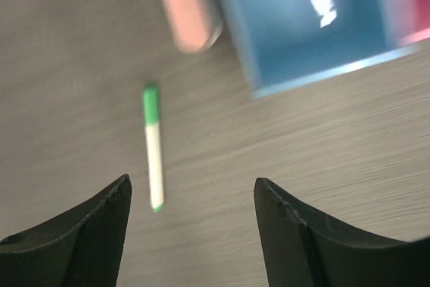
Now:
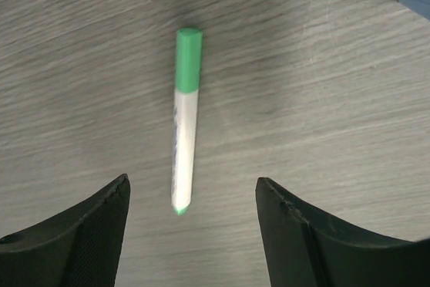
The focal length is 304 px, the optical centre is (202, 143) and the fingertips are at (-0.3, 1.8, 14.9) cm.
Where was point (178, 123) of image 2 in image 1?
[147, 145]
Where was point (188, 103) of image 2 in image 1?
[151, 132]
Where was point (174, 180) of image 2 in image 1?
[149, 186]
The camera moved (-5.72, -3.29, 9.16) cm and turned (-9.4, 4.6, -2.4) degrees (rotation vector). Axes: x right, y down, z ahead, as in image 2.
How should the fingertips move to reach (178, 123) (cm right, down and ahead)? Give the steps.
In image 1: (147, 145)
Lens distortion: small
Corrected for the turn = (147, 145) rotated by (9.4, -4.6, 2.4) degrees = (121, 91)
Shift in x = 121 − 178 = -57 px
Pixels from centre = 121 − 202 = -81 px
Depth = (focal length × move right − pixels from centre × move ahead) ÷ shift = (304 × (-5.72) − (-81) × 9.16) ÷ (-57) = (-1738.88 − (-741.96)) ÷ (-57) = -996.92 ÷ (-57) = 17.5 cm
Right of the camera = (x − centre x) × depth ÷ focal length = (178 − 202) × 17.5 ÷ 304 = -1.4 cm
Down from the camera = (y − centre y) × depth ÷ focal length = (123 − 143) × 17.5 ÷ 304 = -1.2 cm
From the fingertips = (right, down, depth) − fingertips = (-1.4, -1.2, 17.5) − (-0.3, 1.8, 14.9) = (-1.1, -3.0, 2.6) cm
Between the fingers? no
